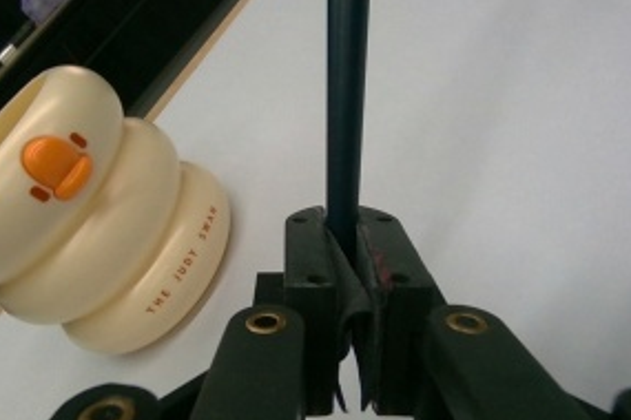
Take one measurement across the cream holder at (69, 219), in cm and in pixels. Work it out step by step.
Actual size: about 9.4 cm
Edge pixels: (9, 310), (163, 133)
Apparent size = sqrt((163 - 9)^2 + (310 - 133)^2) = 235 px
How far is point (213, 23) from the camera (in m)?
1.68
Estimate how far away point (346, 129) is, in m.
0.09
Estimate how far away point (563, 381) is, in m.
0.11
